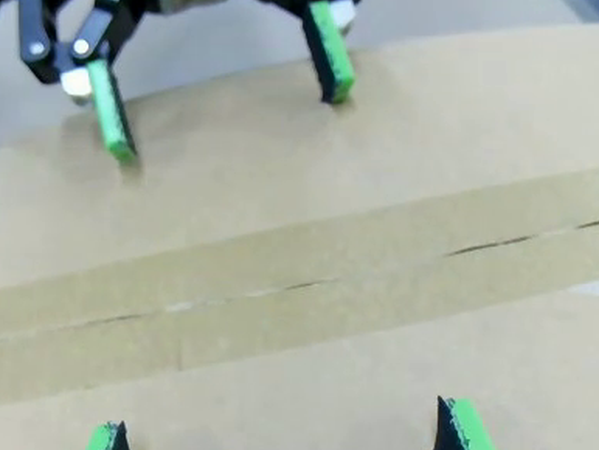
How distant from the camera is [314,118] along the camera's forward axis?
231mm

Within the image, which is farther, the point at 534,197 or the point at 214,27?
the point at 214,27

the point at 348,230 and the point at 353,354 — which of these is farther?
the point at 348,230

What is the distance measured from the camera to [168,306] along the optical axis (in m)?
0.175

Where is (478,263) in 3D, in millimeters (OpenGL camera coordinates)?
(57, -11, -175)

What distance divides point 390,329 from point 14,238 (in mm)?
146

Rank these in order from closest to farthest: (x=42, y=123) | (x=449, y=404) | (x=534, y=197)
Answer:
1. (x=449, y=404)
2. (x=534, y=197)
3. (x=42, y=123)

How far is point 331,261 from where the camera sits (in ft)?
0.589

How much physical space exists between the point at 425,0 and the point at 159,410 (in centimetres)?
43.9

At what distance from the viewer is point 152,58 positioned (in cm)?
46.0

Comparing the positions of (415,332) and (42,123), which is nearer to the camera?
(415,332)

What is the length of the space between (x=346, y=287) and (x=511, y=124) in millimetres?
100

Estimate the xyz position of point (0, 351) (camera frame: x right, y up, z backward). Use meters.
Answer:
(-0.101, -0.041, -0.170)

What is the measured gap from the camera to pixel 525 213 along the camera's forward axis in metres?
0.185

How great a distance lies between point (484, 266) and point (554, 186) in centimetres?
4.5

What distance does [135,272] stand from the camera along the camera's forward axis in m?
0.185

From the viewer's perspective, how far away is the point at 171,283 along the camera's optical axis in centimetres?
18.0

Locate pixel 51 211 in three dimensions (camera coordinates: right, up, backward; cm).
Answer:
(-9.7, 0.7, -20.9)

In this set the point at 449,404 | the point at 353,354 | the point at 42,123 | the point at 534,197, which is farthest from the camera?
the point at 42,123

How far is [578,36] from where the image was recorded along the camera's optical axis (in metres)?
0.257

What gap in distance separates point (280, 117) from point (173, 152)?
0.153 feet

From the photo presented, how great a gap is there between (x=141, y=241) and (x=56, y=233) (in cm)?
3.7

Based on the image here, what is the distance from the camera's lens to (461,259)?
0.176 meters
